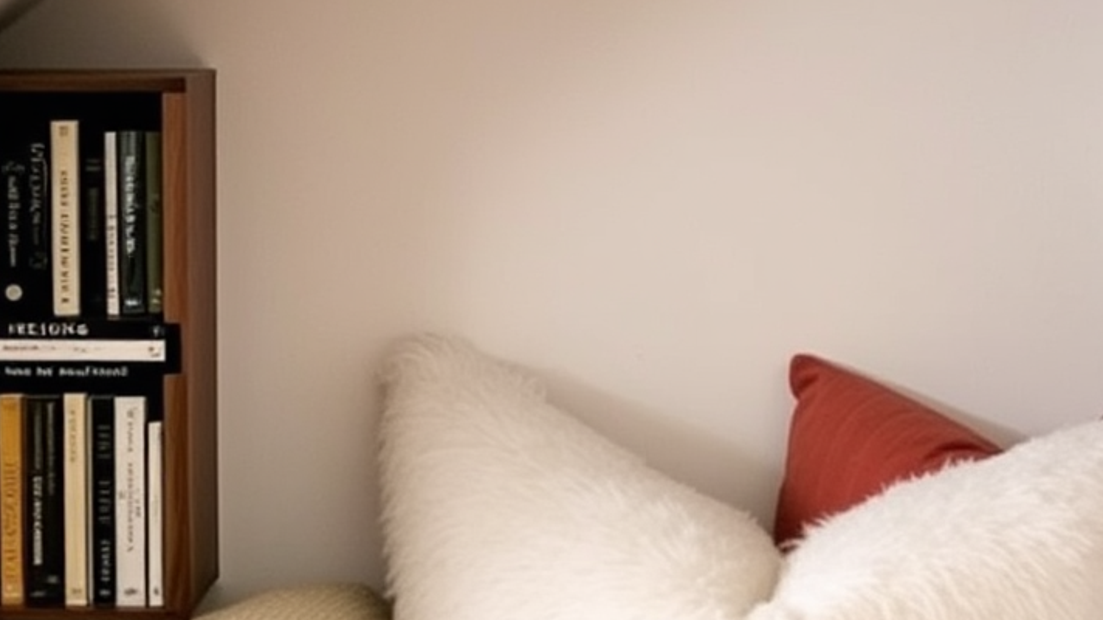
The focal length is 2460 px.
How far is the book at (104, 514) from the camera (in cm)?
256.2
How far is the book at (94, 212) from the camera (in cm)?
253.1
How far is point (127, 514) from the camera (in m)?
2.555
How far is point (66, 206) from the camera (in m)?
2.523
